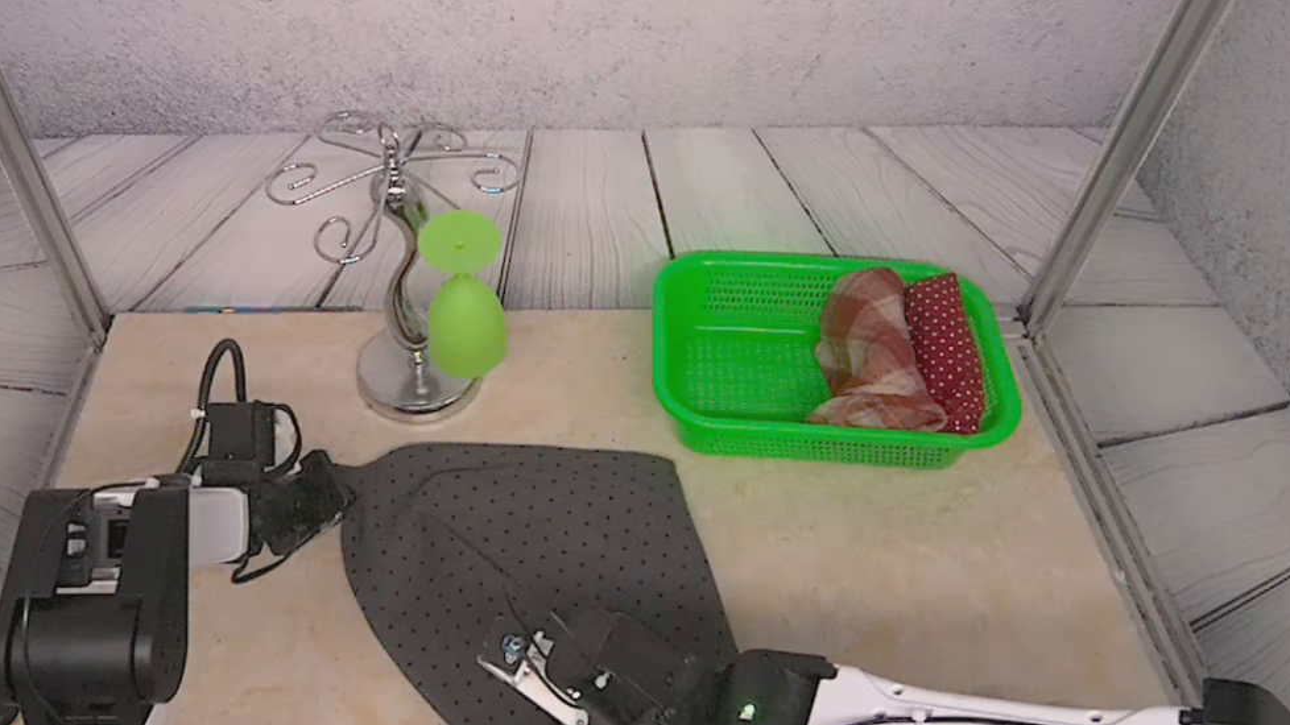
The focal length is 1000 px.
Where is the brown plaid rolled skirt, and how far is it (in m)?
(867, 349), 1.062 m
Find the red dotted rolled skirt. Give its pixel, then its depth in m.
(943, 348), 1.071 m
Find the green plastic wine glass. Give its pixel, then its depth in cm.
(464, 334), 99.1 cm
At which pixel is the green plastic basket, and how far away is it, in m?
(737, 371), 1.179 m
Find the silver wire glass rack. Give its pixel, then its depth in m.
(399, 381), 1.167 m
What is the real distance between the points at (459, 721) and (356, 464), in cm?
31.7
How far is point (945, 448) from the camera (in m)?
1.030
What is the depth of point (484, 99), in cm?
105.8
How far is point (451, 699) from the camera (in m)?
0.903
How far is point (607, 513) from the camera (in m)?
1.015
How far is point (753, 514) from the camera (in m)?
1.052
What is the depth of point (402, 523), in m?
1.012
